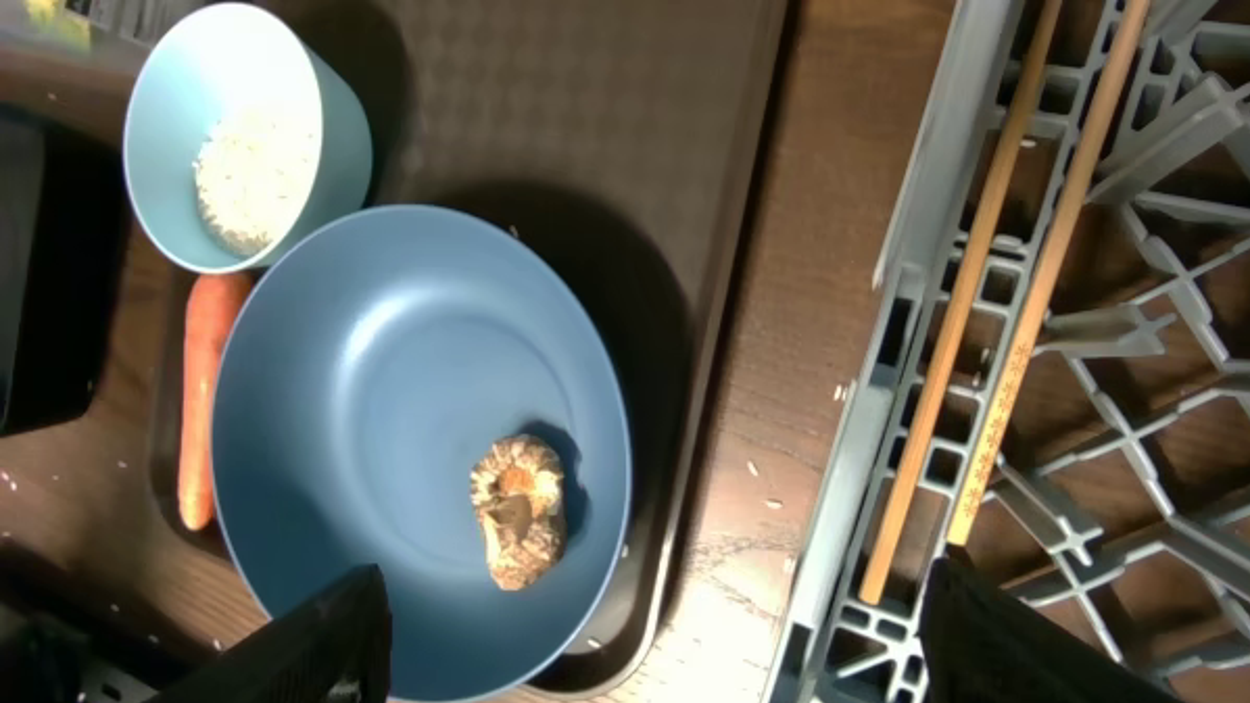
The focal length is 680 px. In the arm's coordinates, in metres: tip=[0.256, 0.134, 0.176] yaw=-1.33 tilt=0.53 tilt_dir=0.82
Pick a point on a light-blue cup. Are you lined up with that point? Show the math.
Light-blue cup: pixel (230, 63)
Going straight down, the gripper lands at: (803, 462)
Gap right in the image ≈ -0.265 m
Gap up in the image ≈ 0.182 m
Image right, in the arm's axes = (cos(yaw), sin(yaw)) = (cos(-1.33), sin(-1.33)) = (0.238, -0.971)
Image up, in the arm's axes = (-sin(yaw), cos(yaw)) = (0.971, 0.238)
Move = gap right · image right + gap up · image up = -0.265 · (0.238, -0.971) + 0.182 · (0.971, 0.238) = (0.114, 0.301) m
Goal = tip + move = (0.256, 0.134) + (0.114, 0.301) = (0.370, 0.435) m
Length of the move = √(0.114² + 0.301²) = 0.322 m
Lined up (within 0.02 m)? 0.322 ≥ 0.02, so no
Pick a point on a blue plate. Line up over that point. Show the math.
Blue plate: pixel (414, 347)
Going straight down, the gripper lands at: (803, 462)
Gap right in the image ≈ -0.180 m
Gap up in the image ≈ 0.047 m
Image right, in the arm's axes = (cos(yaw), sin(yaw)) = (cos(-1.33), sin(-1.33)) = (0.238, -0.971)
Image up, in the arm's axes = (-sin(yaw), cos(yaw)) = (0.971, 0.238)
Move = gap right · image right + gap up · image up = -0.180 · (0.238, -0.971) + 0.047 · (0.971, 0.238) = (0.003, 0.186) m
Goal = tip + move = (0.256, 0.134) + (0.003, 0.186) = (0.259, 0.320) m
Length of the move = √(0.003² + 0.186²) = 0.186 m
Already lined up (within 0.02 m)? 0.186 ≥ 0.02, so no
